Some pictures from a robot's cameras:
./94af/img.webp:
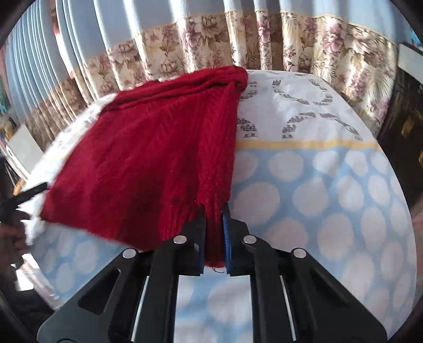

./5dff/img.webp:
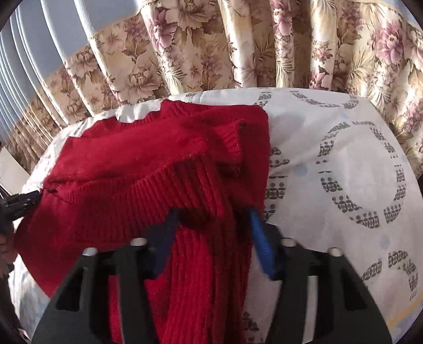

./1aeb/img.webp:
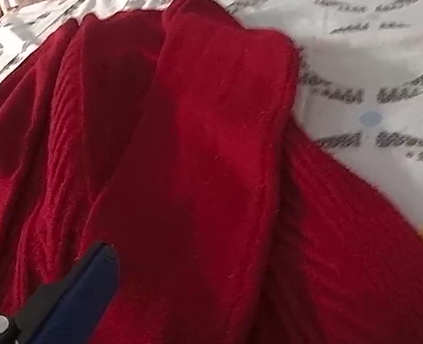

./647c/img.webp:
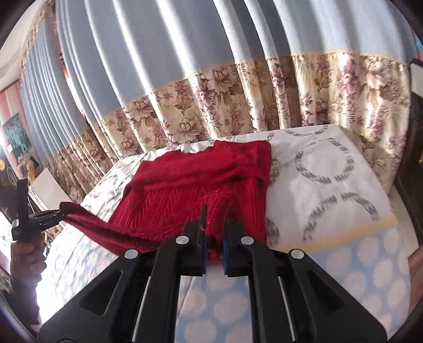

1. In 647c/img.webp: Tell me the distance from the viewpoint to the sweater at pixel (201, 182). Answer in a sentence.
Along the camera's viewing axis, the sweater at pixel (201, 182) is 375 mm out.
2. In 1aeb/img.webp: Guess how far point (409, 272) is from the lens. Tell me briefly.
The distance from the camera to point (409, 272) is 170 mm.
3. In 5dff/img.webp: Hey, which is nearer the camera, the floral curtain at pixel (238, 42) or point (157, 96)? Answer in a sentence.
Weighing the floral curtain at pixel (238, 42) against point (157, 96) for camera distance, the nearer is the floral curtain at pixel (238, 42).
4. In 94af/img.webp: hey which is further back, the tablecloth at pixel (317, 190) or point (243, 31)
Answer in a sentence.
Of the tablecloth at pixel (317, 190) and point (243, 31), the one farther from the camera is point (243, 31).
